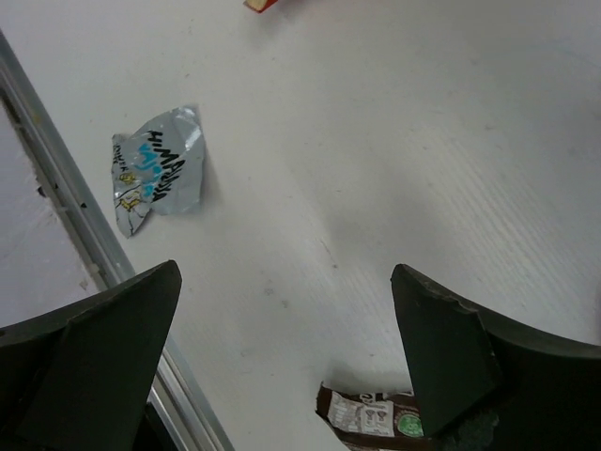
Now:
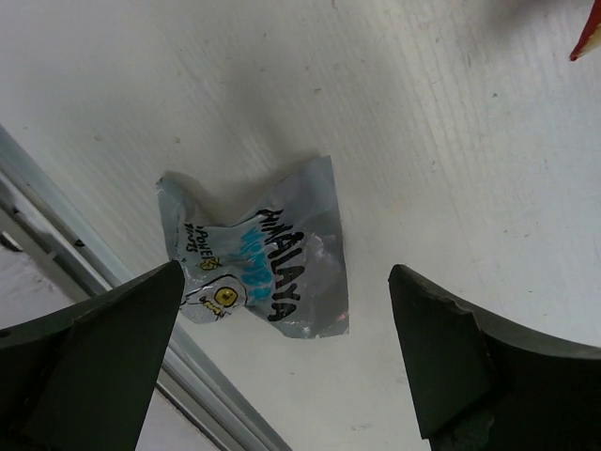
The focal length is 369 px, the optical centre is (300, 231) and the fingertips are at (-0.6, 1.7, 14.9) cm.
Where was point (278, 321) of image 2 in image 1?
[154, 203]
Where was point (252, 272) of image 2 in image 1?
[149, 179]
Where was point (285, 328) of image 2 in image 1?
[158, 209]
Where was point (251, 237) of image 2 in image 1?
[148, 154]
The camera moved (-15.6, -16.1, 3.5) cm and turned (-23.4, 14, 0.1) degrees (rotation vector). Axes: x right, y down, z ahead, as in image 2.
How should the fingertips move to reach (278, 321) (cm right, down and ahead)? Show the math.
In image 1: (154, 203)
Lens distortion: small
Without the rotation = (154, 203) rotated by (23.4, -14, -0.1) degrees = (3, 18)
Shift in y = 18 − 321 = -303 px
Pixels from centre = 18 − 231 = -213 px
Depth = (focal length × move down − pixels from centre × move ahead) ÷ shift = (369 × (-16.1) − (-213) × 3.5) ÷ (-303) = (-5940.9 − (-745.5)) ÷ (-303) = -5195.4 ÷ (-303) = 17.1 cm
Right of the camera = (x − centre x) × depth ÷ focal length = (278 − 300) × 17.1 ÷ 369 = -1.0 cm
Down from the camera = (y − centre y) × depth ÷ focal length = (321 − 231) × 17.1 ÷ 369 = 4.2 cm
Offset = (right, down, depth) − fingertips = (-1.0, 4.2, 17.1) − (-0.6, 1.7, 14.9) = (-0.4, 2.5, 2.2) cm
Would closing now pinch that exact spot? no
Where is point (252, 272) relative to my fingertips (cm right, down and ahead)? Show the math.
In image 1: (149, 179)
Lens distortion: small
Without the rotation = (149, 179) rotated by (23.4, -14, -0.1) degrees = (-13, -20)
Shift in y = -20 − 272 = -292 px
Pixels from centre = -20 − 231 = -251 px
Depth = (focal length × move down − pixels from centre × move ahead) ÷ shift = (369 × (-16.1) − (-251) × 3.5) ÷ (-292) = (-5940.9 − (-878.5)) ÷ (-292) = -5062.4 ÷ (-292) = 17.3 cm
Right of the camera = (x − centre x) × depth ÷ focal length = (252 − 300) × 17.3 ÷ 369 = -2.3 cm
Down from the camera = (y − centre y) × depth ÷ focal length = (272 − 231) × 17.3 ÷ 369 = 1.9 cm
Offset = (right, down, depth) − fingertips = (-2.3, 1.9, 17.3) − (-0.6, 1.7, 14.9) = (-1.7, 0.2, 2.4) cm
Would closing now pinch that exact spot? no
